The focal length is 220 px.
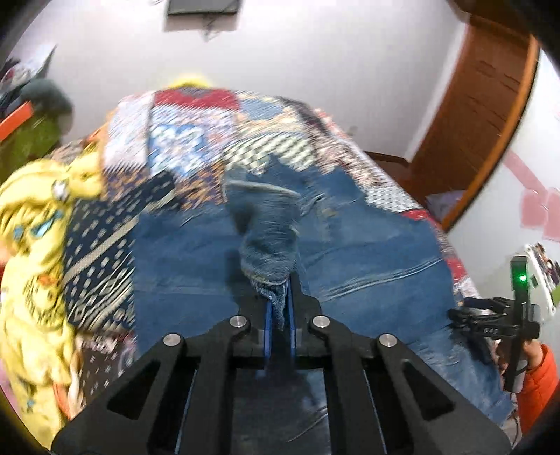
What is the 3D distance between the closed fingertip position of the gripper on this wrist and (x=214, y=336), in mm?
72

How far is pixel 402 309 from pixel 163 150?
51.6cm

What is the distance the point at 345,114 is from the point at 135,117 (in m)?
1.525

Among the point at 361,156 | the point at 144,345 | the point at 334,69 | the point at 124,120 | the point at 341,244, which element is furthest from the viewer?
the point at 334,69

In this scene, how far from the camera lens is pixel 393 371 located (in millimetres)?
44

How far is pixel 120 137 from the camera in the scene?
32.9 cm

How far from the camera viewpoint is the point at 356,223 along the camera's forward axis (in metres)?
0.316

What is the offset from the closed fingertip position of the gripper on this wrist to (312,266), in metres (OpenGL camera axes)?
(0.038, -0.014, -0.121)

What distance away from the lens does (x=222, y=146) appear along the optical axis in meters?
0.445

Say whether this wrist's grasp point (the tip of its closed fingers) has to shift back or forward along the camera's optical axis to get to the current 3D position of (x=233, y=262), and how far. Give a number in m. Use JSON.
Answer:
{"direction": "forward", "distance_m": 0.102}

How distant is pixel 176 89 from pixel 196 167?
29.3cm

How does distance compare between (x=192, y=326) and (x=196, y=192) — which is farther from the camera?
(x=196, y=192)

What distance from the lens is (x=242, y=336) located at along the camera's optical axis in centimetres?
6.6

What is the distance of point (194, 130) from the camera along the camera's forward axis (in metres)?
0.433

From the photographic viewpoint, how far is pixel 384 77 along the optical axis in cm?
124.5

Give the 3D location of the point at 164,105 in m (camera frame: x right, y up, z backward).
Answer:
(-0.283, 0.291, -0.408)

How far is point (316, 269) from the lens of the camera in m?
0.250

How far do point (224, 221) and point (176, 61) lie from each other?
1.209 m

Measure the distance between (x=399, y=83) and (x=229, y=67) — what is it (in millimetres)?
1339

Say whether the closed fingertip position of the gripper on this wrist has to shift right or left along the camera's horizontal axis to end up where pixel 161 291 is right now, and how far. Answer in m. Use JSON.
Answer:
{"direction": "left", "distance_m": 0.120}

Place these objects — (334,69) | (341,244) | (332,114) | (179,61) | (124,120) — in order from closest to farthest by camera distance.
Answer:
(341,244) < (124,120) < (179,61) < (334,69) < (332,114)

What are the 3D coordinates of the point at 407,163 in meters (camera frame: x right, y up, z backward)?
(1.356, 0.670, -1.961)

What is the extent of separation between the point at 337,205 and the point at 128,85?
1.366 meters

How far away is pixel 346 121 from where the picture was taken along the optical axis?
1.530 m

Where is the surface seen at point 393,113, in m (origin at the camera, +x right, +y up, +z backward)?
(0.996, 0.995, -1.536)

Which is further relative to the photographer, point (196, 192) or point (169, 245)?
point (196, 192)

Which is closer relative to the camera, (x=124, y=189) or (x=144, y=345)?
(x=144, y=345)
